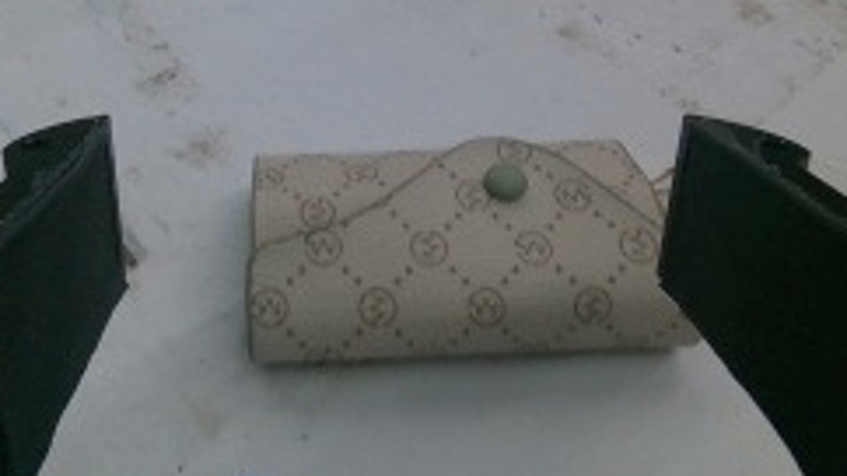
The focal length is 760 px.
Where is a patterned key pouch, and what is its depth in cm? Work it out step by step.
Location: (460, 253)
Opposite edges: (465, 145), (473, 355)
Apparent span = √((473 − 465)² + (355 − 145)²) = 210 px
Physical span ≈ 5.1 cm
Distance = focal length × physical span ÷ apparent span = 760 × 5.1 ÷ 210 = 18.5 cm
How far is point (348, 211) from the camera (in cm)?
18.6
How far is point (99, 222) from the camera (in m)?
0.096
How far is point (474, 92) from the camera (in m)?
0.258
